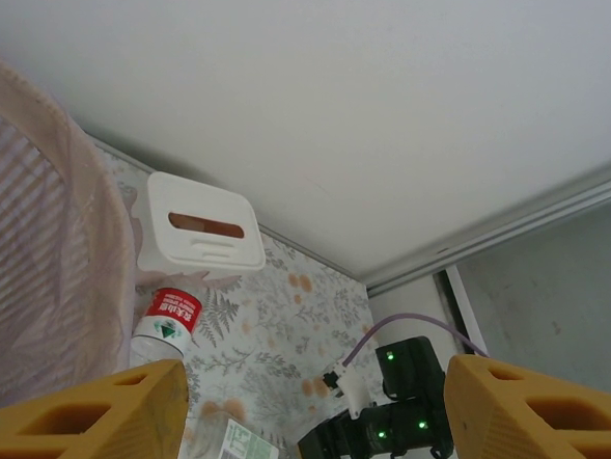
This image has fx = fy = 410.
- Measured only along the gripper's pointing direction, how far away from the fingertips is the bottle at (163, 333)?
(A) 3 in (B) 1 in (C) 5 in (D) 11 in
- D
- How far left or right of the fingertips is the bottle at (163, 333)?
(A) right by 6 in (B) left by 6 in
- B
